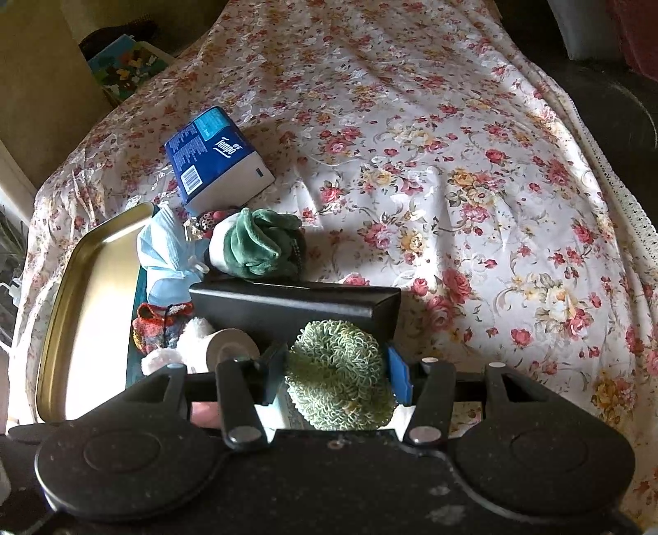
Prompt: Compared with the long black box at x=296, y=304, is the point at x=219, y=80 farther from the camera? (Y/N)
Response: Y

Prompt: Tell me the distance between the camera and the point at x=272, y=295. Use a full sentence.
Response: Relative to the camera, the point at x=272, y=295 sits at a depth of 20.9 cm.

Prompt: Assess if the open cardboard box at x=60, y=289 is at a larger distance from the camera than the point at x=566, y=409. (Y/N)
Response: I don't see any open cardboard box in this image.

